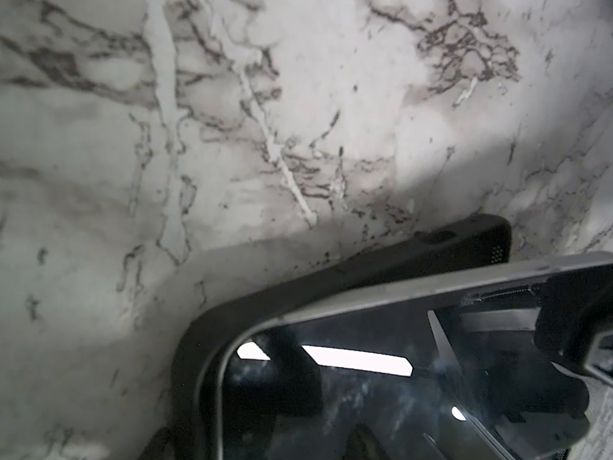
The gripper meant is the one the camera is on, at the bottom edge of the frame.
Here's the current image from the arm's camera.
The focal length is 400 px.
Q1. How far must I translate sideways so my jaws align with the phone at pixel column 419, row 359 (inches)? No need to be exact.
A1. Right 2 inches

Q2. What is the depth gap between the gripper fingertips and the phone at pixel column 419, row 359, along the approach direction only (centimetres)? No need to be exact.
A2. ~2 centimetres

